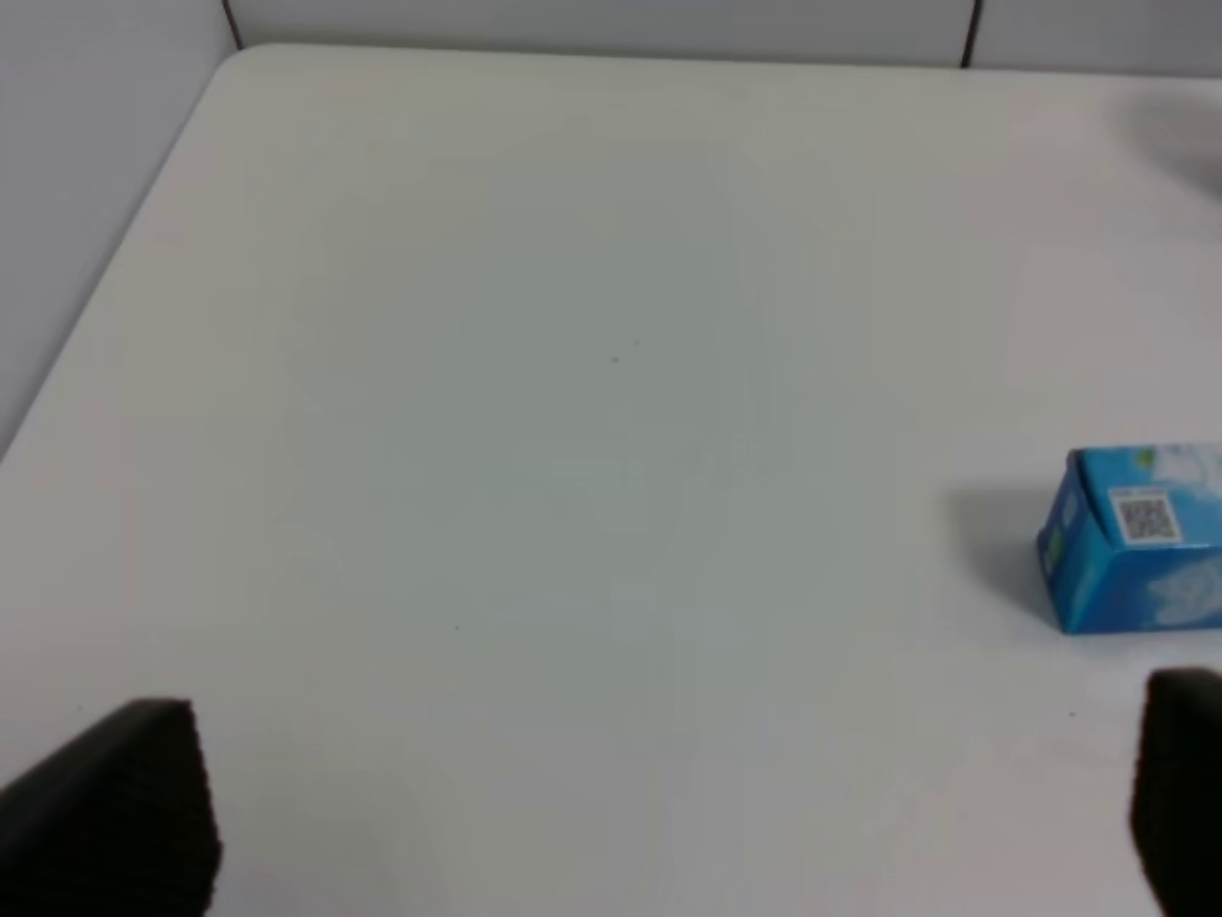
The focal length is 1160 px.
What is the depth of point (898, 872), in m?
0.35
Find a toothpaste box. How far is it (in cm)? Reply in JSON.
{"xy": [1131, 539], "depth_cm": 36.6}
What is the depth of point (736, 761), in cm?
37.8
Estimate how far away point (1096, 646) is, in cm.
40.0
